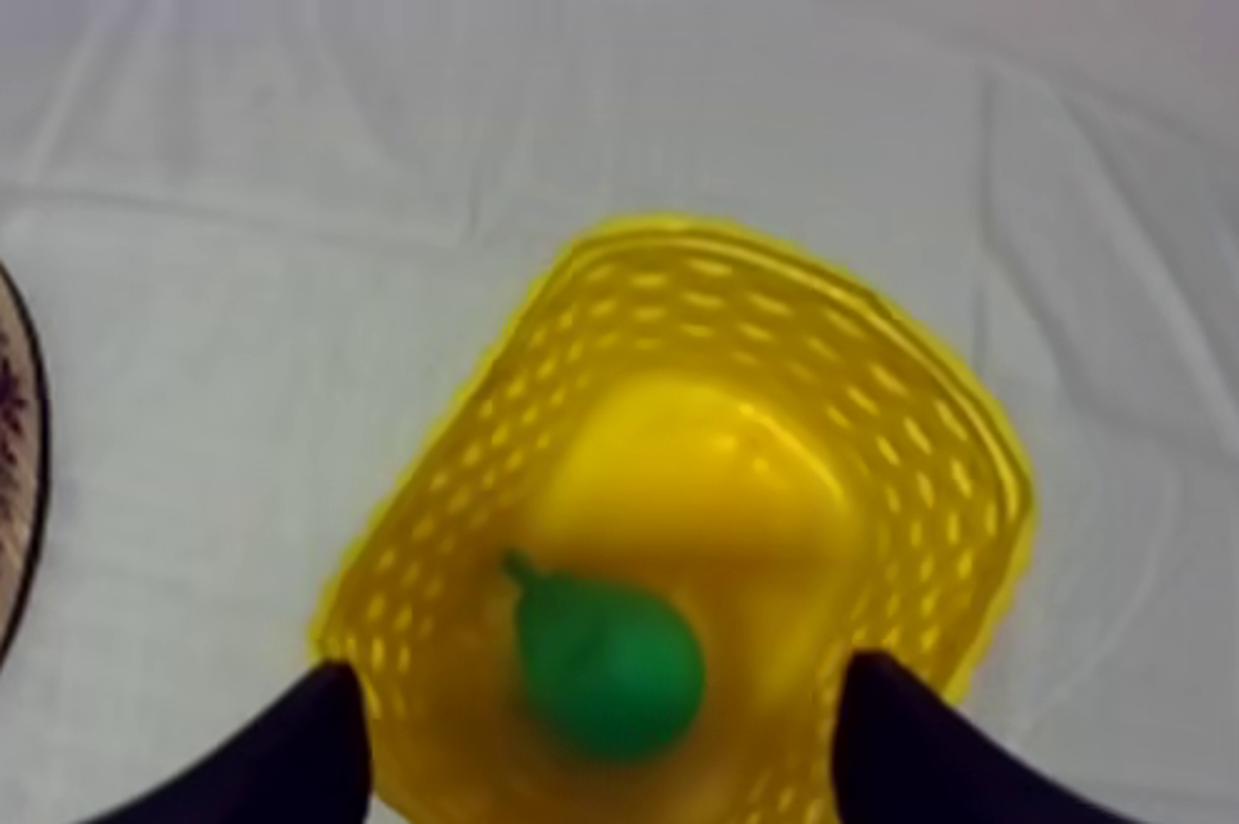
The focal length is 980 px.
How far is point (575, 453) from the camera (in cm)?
38.0
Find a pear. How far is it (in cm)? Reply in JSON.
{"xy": [613, 665], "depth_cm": 33.0}
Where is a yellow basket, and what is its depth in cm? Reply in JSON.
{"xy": [770, 260], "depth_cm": 30.1}
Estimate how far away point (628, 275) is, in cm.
31.7
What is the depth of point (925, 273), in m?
0.42
